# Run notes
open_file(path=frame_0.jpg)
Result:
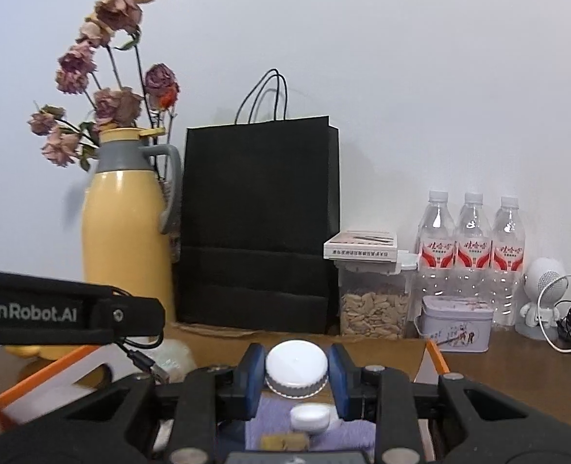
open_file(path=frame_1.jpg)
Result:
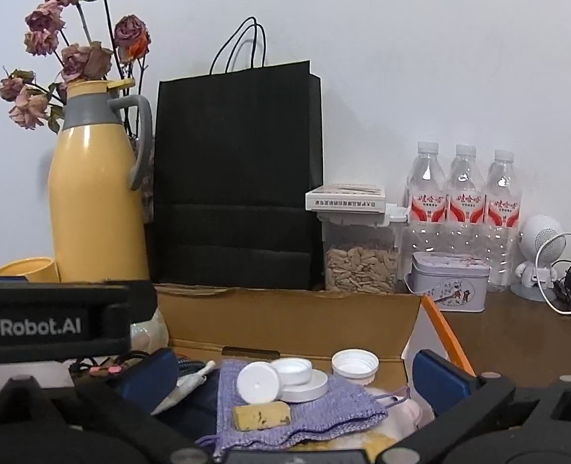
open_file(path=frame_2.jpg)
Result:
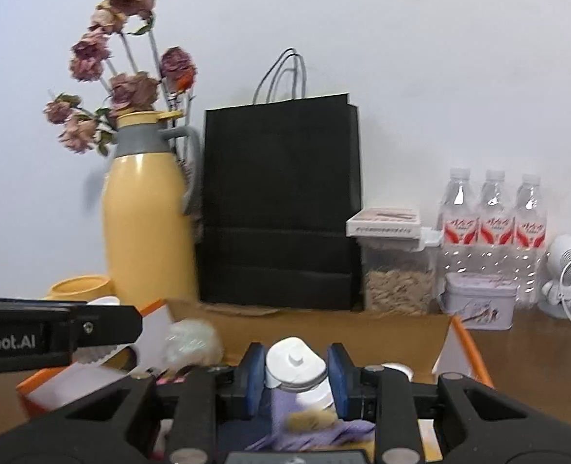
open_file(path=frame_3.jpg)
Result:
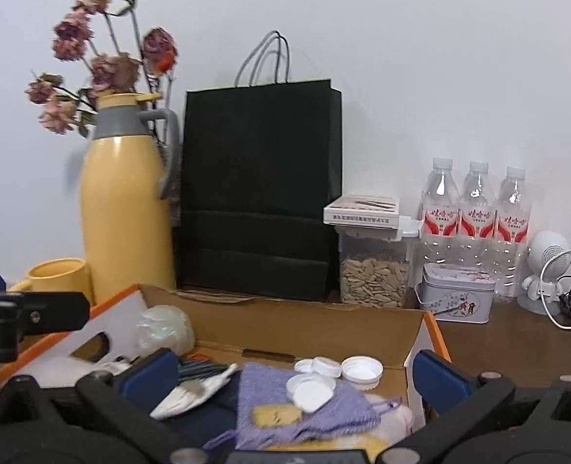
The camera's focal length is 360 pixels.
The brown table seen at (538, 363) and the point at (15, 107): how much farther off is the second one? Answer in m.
0.50 m.
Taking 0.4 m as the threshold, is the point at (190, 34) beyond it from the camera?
Yes.
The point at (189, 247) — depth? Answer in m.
0.59 m.
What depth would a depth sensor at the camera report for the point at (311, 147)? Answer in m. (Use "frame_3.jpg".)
0.49 m.
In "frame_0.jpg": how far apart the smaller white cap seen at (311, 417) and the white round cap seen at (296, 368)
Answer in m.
0.14 m.
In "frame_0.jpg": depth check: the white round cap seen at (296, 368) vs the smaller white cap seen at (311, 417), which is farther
The smaller white cap.
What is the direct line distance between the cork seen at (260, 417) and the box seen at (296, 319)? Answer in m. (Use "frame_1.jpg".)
0.15 m.
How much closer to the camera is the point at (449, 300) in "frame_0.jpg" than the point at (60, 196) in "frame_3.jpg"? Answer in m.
0.33 m.
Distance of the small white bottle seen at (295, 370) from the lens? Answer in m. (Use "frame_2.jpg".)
0.12 m.
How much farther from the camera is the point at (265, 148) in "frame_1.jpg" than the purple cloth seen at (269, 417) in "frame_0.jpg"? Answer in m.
0.23 m.
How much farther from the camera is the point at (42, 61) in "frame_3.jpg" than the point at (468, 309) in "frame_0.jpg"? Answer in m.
0.32 m.
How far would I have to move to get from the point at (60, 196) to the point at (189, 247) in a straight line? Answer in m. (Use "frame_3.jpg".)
0.51 m.
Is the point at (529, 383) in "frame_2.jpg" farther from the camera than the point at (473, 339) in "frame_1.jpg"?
No.
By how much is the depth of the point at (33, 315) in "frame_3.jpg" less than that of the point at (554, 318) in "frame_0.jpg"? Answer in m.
0.35 m.
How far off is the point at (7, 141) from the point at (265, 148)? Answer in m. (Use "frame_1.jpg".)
0.80 m.
